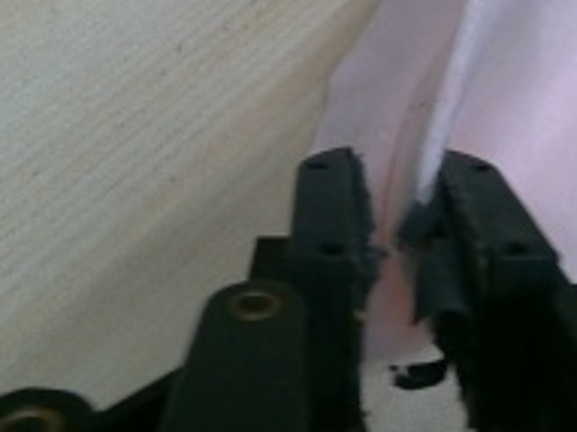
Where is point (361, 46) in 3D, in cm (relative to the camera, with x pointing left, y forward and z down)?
(-1.7, 14.7, -3.9)

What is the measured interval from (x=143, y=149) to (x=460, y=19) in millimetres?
69

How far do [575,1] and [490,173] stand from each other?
3.16 inches

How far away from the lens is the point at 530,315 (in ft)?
0.247

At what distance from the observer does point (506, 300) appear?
0.075m

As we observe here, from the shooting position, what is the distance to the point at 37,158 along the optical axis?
132 millimetres

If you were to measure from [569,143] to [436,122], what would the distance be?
0.048 meters

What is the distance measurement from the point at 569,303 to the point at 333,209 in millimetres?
31

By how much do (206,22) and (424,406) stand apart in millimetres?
93

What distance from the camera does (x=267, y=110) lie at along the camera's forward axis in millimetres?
141

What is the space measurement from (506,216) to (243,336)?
0.039 metres

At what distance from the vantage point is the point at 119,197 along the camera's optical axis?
0.132 metres

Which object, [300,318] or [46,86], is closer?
[300,318]

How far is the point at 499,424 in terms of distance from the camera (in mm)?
79

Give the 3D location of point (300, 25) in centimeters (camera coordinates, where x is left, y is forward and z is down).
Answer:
(-0.3, 14.7, -4.3)

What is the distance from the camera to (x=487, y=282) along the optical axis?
0.075m

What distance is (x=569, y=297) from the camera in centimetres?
7.1

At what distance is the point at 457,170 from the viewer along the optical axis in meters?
0.097

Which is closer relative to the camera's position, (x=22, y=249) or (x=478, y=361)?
(x=478, y=361)

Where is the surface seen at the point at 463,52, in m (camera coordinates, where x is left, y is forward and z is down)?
(-0.033, 0.118, -0.030)

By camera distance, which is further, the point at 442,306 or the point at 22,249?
the point at 22,249
